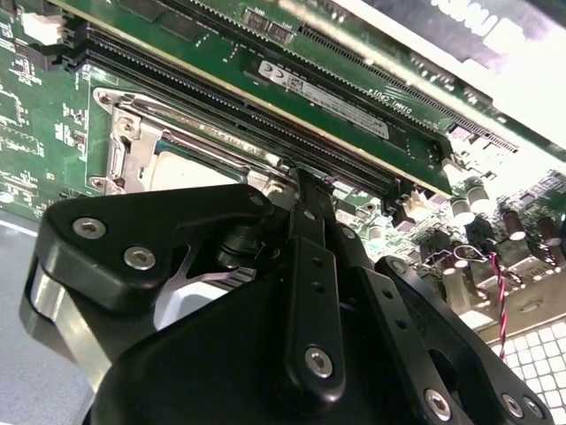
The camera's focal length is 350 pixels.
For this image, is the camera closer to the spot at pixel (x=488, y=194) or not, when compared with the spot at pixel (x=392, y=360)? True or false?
False
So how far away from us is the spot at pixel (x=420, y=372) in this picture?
Depth: 7.0cm.
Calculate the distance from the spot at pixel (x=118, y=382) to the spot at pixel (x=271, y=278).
About 4.4cm, straight-line.
